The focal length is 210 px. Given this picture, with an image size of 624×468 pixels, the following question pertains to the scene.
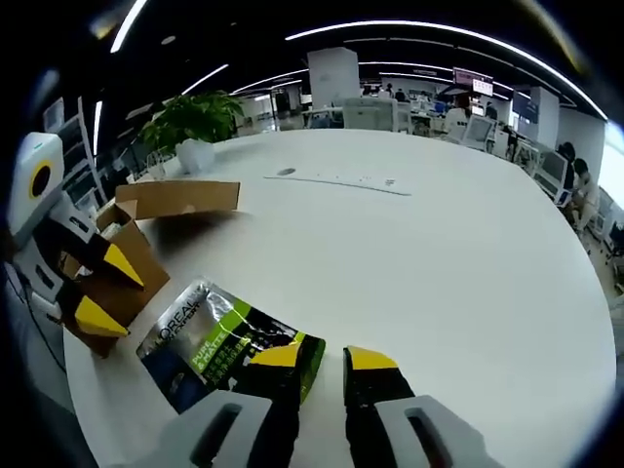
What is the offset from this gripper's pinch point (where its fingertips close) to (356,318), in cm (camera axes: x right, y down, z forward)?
(1.5, -0.3, 2.3)

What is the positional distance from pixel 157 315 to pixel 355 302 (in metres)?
0.207

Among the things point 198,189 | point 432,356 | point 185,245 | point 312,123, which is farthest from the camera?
point 312,123

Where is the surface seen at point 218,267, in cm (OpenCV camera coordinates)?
(-11.5, 2.0, 20.9)

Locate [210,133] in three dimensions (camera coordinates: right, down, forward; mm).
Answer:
(-369, -387, 526)

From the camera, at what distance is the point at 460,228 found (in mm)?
219

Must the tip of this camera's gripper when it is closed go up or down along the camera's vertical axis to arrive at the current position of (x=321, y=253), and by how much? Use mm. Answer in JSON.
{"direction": "up", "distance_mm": 52}

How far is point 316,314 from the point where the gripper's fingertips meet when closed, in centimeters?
3.3

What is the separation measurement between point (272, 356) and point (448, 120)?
2.788 metres

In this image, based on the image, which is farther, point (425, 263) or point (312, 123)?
point (312, 123)

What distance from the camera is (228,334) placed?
0.144m

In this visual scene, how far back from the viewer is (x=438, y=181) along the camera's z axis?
0.324 metres

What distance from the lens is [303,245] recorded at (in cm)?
22.3

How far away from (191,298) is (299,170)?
33.4 centimetres

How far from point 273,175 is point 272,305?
325mm

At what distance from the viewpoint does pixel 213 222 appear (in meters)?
0.288

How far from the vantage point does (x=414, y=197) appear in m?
0.284

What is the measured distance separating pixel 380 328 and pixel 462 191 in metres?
0.305

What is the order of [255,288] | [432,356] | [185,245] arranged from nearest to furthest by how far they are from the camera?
[432,356]
[255,288]
[185,245]

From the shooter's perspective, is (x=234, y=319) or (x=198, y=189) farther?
(x=198, y=189)

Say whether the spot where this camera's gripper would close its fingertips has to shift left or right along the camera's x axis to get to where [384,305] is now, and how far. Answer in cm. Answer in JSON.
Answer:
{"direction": "right", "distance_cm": 3.9}

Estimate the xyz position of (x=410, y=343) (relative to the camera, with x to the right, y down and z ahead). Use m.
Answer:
(0.064, 0.067, 0.128)

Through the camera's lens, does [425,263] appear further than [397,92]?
No

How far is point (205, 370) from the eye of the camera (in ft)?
0.393

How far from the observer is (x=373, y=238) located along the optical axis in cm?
22.0

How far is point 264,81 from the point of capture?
4369 millimetres

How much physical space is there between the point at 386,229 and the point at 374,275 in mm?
73
